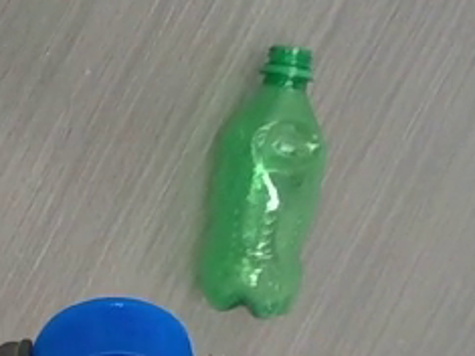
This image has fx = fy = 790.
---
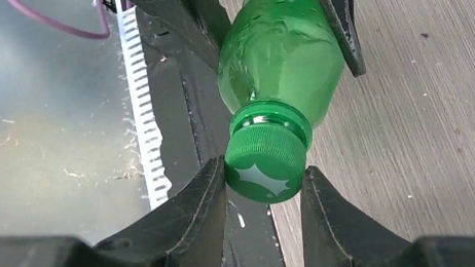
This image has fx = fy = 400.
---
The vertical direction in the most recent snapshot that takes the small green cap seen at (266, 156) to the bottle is up.
